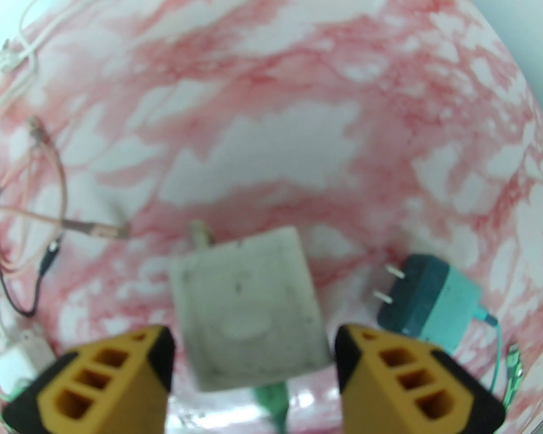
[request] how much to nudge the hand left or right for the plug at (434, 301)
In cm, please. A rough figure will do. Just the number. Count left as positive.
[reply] -8
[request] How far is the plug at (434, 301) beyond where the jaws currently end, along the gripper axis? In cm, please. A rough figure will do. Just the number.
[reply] 1
